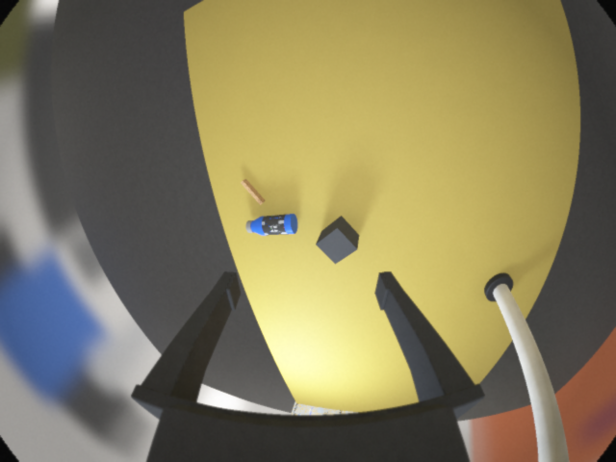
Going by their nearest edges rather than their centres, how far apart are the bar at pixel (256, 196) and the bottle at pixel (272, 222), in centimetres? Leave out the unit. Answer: 2.7
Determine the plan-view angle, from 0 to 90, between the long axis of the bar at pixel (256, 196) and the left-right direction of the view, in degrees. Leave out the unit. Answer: 48
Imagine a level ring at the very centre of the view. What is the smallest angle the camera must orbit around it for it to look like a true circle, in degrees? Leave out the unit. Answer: 32
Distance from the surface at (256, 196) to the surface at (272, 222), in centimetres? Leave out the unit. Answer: 7.2
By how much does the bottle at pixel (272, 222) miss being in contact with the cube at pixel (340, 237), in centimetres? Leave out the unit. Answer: 5.3
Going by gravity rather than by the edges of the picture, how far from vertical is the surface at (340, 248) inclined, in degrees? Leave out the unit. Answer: 90
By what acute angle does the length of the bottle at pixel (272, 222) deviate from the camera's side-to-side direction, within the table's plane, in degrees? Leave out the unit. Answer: 11
